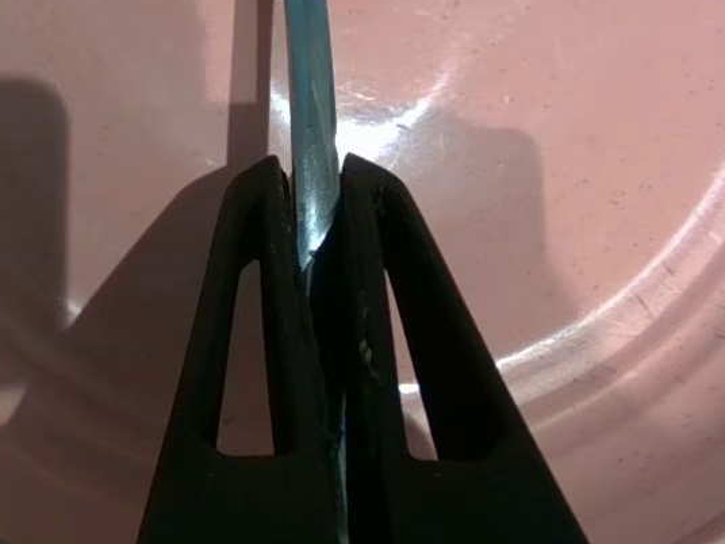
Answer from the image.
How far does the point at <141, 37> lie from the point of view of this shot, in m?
0.124 m.

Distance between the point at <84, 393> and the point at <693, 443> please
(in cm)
9.1 cm.

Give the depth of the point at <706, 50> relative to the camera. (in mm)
147 mm.

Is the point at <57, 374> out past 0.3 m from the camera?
No.

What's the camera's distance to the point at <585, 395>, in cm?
14.1 cm.

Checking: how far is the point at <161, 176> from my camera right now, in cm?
12.6 cm.

